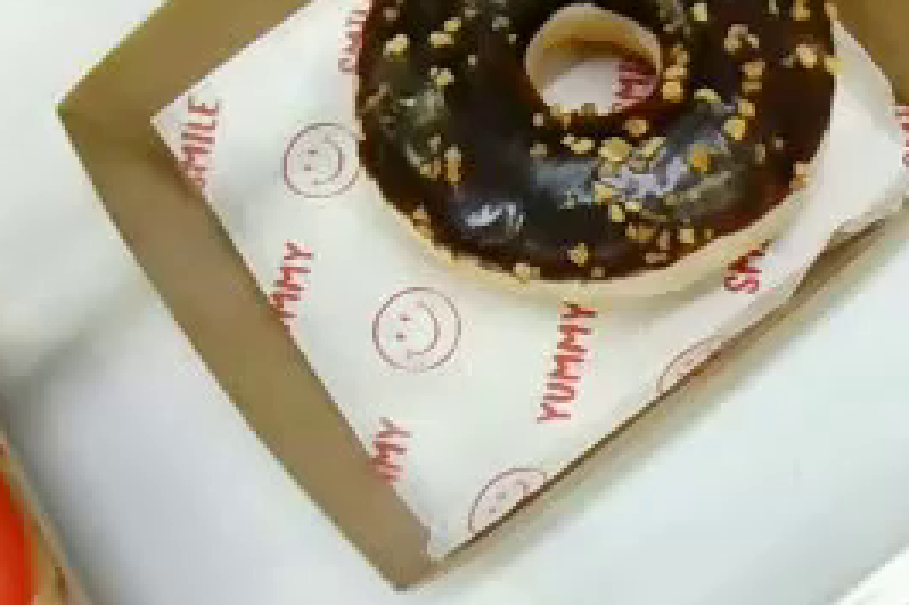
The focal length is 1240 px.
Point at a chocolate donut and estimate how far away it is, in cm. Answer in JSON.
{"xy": [633, 199], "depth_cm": 21.1}
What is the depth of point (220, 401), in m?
0.262
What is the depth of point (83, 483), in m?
0.266
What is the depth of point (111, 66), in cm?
24.6
